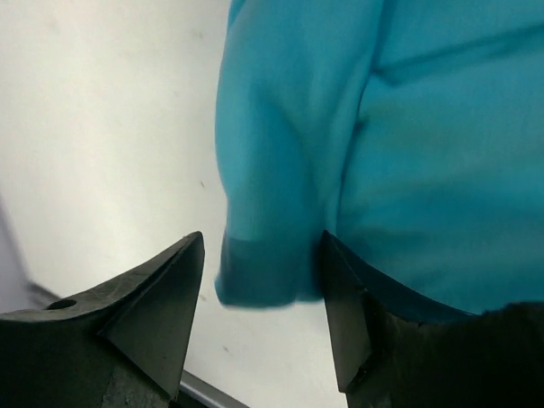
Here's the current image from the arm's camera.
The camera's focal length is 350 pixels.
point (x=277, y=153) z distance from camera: 125 mm
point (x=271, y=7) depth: 112 mm
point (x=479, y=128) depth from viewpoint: 104 mm
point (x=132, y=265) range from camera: 279 mm
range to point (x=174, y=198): 218 mm
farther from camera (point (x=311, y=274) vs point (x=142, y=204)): point (x=142, y=204)
